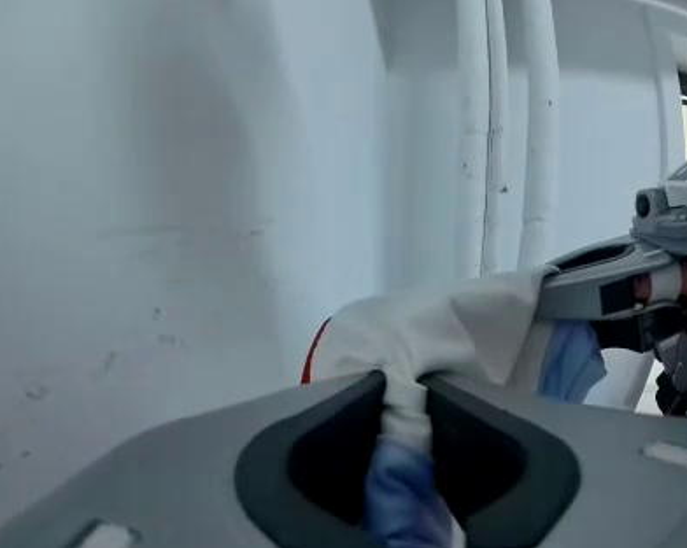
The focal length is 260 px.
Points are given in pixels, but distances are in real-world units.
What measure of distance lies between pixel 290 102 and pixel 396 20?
0.75m

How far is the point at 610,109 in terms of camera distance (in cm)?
48.4

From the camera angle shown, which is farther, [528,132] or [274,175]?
[528,132]

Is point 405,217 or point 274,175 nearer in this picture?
point 274,175

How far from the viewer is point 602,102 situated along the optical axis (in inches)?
19.35

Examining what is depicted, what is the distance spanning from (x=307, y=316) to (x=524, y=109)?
31.50 inches

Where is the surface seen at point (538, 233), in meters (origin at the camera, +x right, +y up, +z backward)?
(0.467, 0.090, -0.525)

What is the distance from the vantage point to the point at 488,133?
1.729ft

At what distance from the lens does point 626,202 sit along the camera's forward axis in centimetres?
54.5

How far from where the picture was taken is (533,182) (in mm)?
508

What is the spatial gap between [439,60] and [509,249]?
675 mm

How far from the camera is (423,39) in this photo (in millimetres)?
675

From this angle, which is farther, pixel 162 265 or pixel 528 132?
pixel 528 132

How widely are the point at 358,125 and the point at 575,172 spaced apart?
698mm

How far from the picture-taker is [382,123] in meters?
0.76

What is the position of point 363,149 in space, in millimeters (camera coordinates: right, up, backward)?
(46, 330, -656)

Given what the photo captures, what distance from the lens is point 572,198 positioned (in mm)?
623
